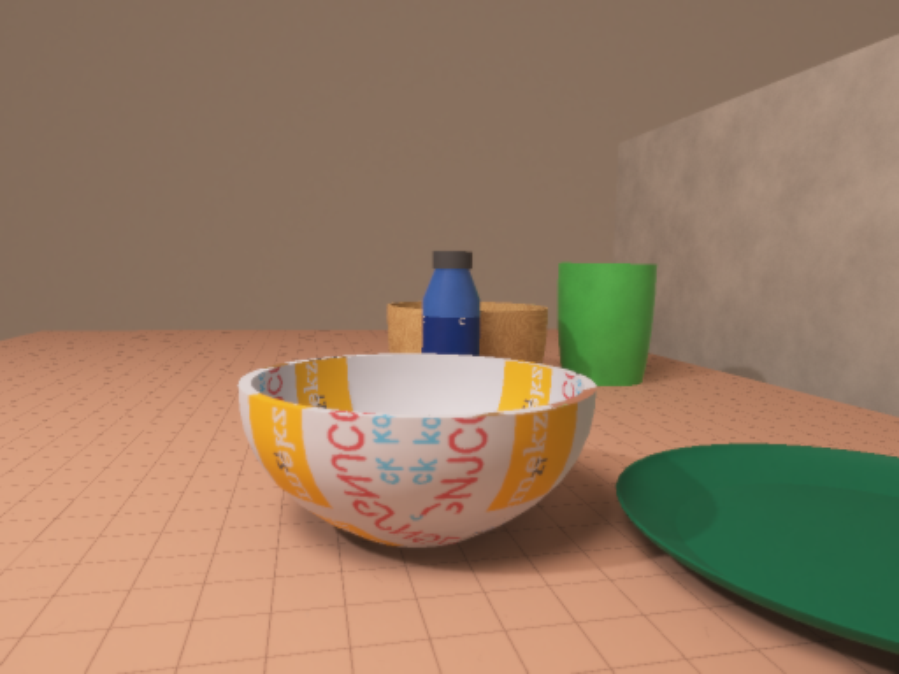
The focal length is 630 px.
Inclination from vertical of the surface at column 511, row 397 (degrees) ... 16°
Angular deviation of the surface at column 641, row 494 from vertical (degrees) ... 61°
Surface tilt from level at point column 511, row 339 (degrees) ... 87°
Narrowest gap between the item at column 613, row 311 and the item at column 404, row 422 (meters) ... 0.277 metres
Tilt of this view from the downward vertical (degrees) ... 84°
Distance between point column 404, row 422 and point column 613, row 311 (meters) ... 0.420 metres
